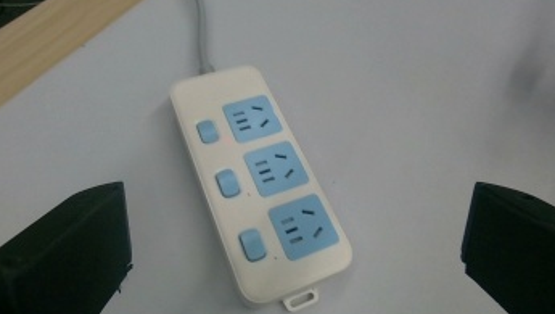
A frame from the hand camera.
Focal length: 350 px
Input: What's the distance from my viewpoint to the power strip at pixel (261, 184)? [centimeters]
Output: ~22.0 centimetres
Input: Give me the range from the camera to point (234, 61). [centimeters]
Output: ~30.9 centimetres
Input: Check: point (402, 202) nearer than 20 centimetres to camera? (yes/no)
Output: no
